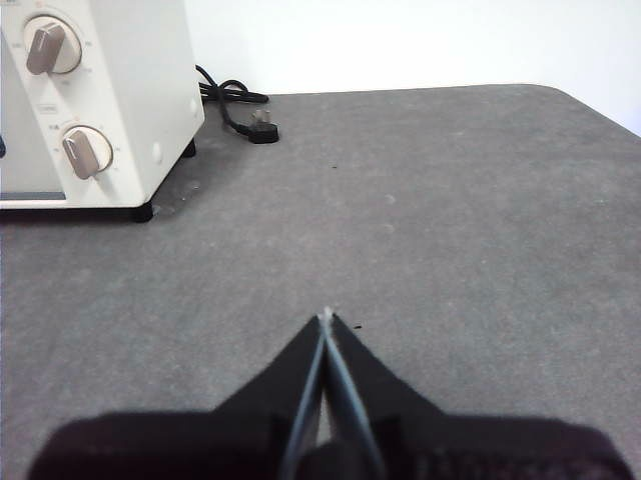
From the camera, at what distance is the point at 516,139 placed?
1.799 feet

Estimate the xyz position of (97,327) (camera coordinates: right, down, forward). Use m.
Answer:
(-0.151, 0.058, 0.296)

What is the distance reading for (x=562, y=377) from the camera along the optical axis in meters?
0.257

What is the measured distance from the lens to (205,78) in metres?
0.694

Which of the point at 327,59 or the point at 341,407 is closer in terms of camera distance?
the point at 341,407

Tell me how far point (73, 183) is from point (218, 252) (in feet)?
0.408

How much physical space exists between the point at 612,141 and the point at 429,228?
1.006 ft

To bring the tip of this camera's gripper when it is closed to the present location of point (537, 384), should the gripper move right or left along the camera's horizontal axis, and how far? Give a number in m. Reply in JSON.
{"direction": "right", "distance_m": 0.117}

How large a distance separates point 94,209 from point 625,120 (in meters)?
0.821

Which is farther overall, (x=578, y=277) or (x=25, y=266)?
(x=25, y=266)

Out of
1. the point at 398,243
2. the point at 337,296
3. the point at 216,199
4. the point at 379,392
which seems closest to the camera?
the point at 379,392

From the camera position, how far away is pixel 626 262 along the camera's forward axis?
1.127 ft

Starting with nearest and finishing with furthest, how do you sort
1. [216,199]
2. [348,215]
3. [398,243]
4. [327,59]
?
[398,243] < [348,215] < [216,199] < [327,59]

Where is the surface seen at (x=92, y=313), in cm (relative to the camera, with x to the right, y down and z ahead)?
(-16.0, 5.1, 30.8)

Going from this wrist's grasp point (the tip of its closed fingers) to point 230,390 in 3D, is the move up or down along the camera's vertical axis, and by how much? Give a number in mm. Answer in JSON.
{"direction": "down", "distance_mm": 59}

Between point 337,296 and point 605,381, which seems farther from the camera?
point 337,296

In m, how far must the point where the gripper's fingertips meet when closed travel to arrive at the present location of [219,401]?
0.143

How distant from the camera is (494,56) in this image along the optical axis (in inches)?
28.00

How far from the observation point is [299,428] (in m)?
0.084

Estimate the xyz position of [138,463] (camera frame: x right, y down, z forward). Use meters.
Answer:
(-0.022, 0.026, 0.052)

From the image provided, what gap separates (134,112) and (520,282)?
1.041 ft

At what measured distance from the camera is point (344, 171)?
0.487 m

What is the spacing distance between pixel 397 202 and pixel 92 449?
15.45 inches

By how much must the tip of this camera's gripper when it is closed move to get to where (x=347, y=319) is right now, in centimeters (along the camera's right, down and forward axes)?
(1.2, 2.8, 16.5)

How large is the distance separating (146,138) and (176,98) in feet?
0.288

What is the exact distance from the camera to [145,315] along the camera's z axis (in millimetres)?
305

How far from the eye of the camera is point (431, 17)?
0.676 m
